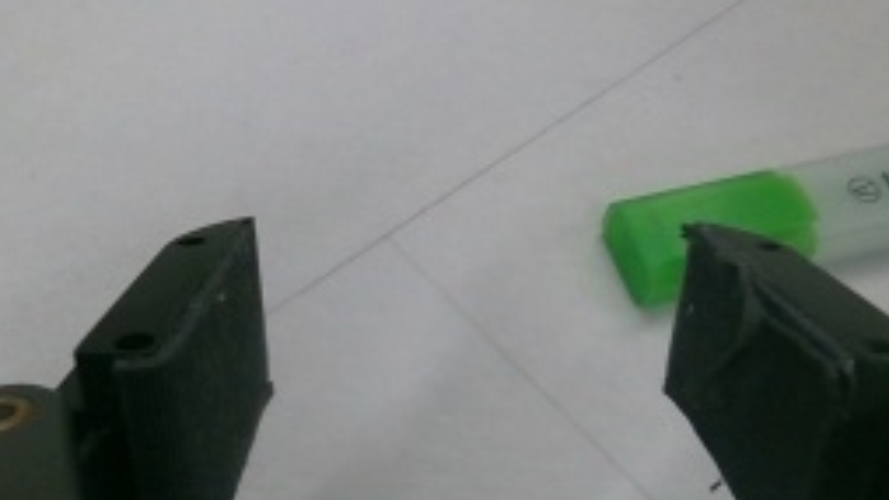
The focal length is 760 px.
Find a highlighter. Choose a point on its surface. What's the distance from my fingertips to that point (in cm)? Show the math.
Where the fingertips would meet: at (453, 317), depth ≈ 10.8 cm
Highlighter: at (887, 183), depth ≈ 16.8 cm
Forward = object depth − fingertip depth = 16.8 − 10.8 = 6.0 cm
Right of the fingertips ≈ 9.9 cm
Down from the fingertips ≈ -3.2 cm
Total distance = √(forward² + right² + down²) = √(6.0² + 9.9² + (-3.2)²) = 12.0 cm
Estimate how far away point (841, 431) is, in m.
0.08
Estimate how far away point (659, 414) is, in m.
0.15
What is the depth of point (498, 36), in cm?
20.6
